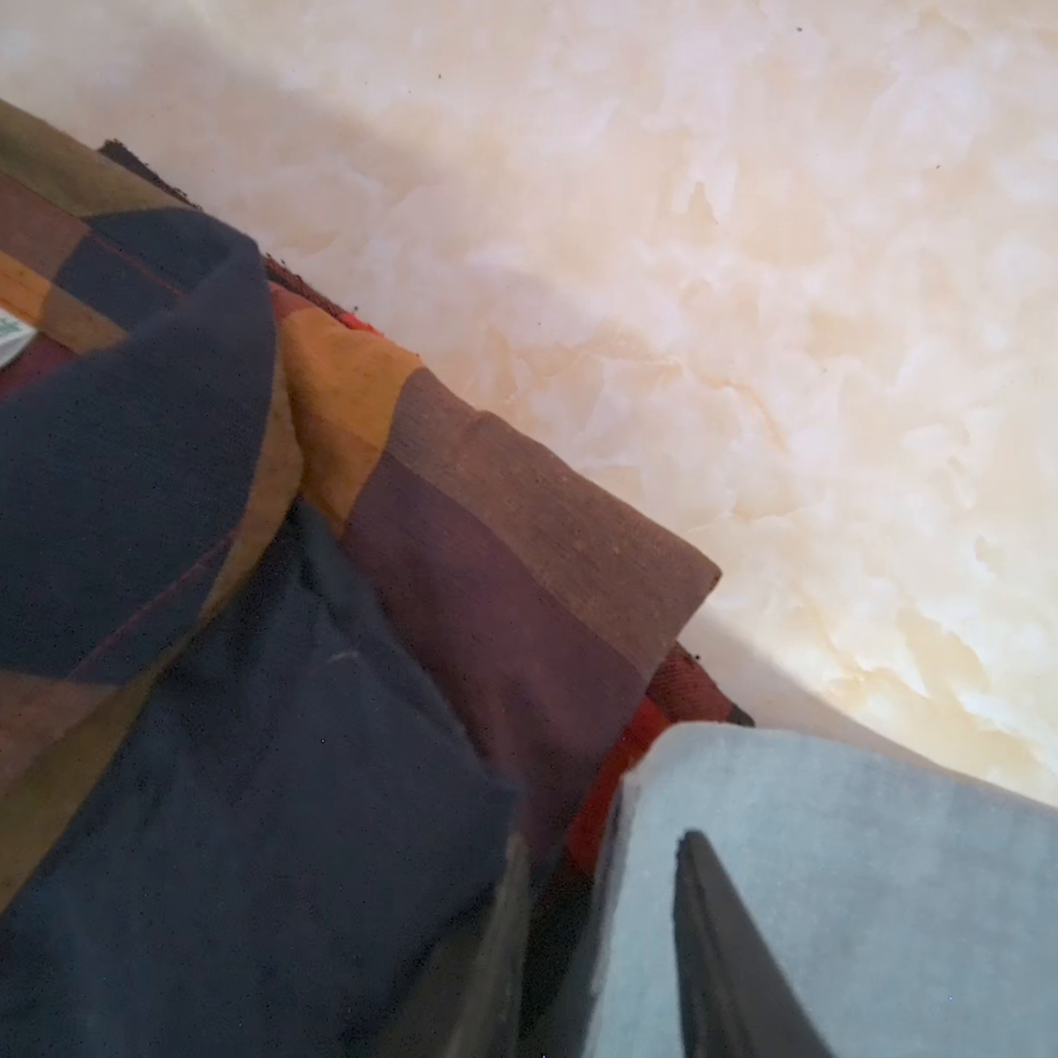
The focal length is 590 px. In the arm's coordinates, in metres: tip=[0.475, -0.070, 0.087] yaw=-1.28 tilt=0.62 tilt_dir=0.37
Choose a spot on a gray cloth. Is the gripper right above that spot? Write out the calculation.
Gray cloth: pixel (967, 920)
Spot straight below the gripper: (605, 763)
Error right in the image ≈ 0.095 m
Error up in the image ≈ -0.036 m
Image right, in the arm's axes = (cos(yaw), sin(yaw)) = (cos(-1.28), sin(-1.28)) = (0.287, -0.958)
Image up, in the arm's axes = (-sin(yaw), cos(yaw)) = (0.958, 0.287)
Move = error right · image right + error up · image up = 0.095 · (0.287, -0.958) + (-0.036) · (0.958, 0.287) = (-0.007, -0.101) m
Target = tip + move = (0.475, -0.070) + (-0.007, -0.101) = (0.468, -0.171) m
Distance to move = √((-0.007)² + (-0.101)²) = 0.101 m
Lined up (within 0.02 m)? 0.101 ≥ 0.02, so no
